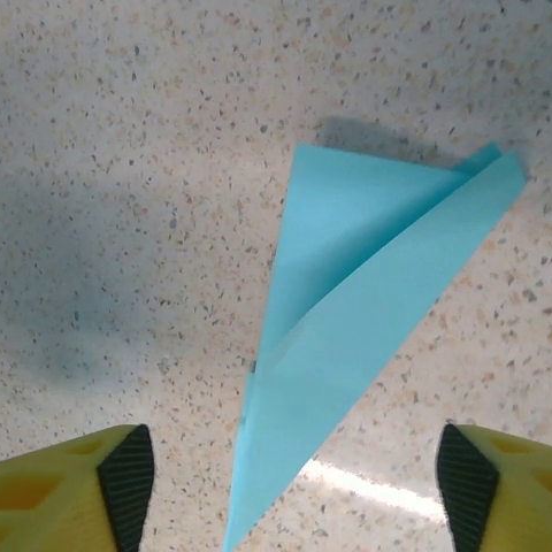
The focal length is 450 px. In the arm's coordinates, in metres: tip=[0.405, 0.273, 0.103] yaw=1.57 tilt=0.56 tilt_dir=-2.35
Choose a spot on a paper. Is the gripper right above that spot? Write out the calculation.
Paper: pixel (377, 232)
Where the gripper would land: (390, 350)
Offset right in the image ≈ -0.005 m
Offset up in the image ≈ 0.047 m
Image right, in the arm's axes = (cos(yaw), sin(yaw)) = (cos(1.57), sin(1.57)) = (0.001, 1.000)
Image up, in the arm's axes = (-sin(yaw), cos(yaw)) = (-1.000, 0.001)
Move = offset right * image right + offset up * image up = -0.005 * (0.001, 1.000) + 0.047 * (-1.000, 0.001) = (-0.047, -0.005) m
New position = tip + move = (0.405, 0.273) + (-0.047, -0.005) = (0.358, 0.268) m
Distance to move = sqrt((-0.047)^2 + (-0.005)^2) = 0.047 m
Lined up (within 0.02 m)? 0.047 >= 0.02, so no
